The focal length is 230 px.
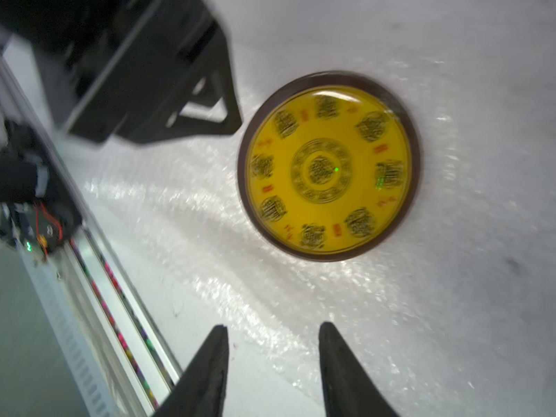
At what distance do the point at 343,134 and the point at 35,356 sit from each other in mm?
486

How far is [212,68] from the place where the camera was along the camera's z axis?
0.367 ft

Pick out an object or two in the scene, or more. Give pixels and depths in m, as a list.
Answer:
- metal rail [114,289]: 0.285 m
- yellow plate [329,166]: 0.215 m
- bubble wrap [464,295]: 0.180 m

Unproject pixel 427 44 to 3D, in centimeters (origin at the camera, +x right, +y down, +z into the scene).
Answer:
(12.7, -13.0, 20.3)

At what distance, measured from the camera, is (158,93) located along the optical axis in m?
0.096

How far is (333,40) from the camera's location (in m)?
0.229

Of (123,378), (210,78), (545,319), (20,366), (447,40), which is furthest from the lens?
(20,366)

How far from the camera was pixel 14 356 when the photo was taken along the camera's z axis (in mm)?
330

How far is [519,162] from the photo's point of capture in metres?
0.177

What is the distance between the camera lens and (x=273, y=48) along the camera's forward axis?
0.248 m

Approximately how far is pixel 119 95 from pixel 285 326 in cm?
20.5

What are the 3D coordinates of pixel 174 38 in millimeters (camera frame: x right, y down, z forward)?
(-39, -59, 85)

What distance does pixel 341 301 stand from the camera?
205mm

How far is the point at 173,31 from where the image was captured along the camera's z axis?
0.083 m

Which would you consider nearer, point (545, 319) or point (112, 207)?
point (545, 319)

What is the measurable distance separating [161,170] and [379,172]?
241 mm

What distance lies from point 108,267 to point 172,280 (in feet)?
0.339

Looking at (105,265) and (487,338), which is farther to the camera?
(105,265)
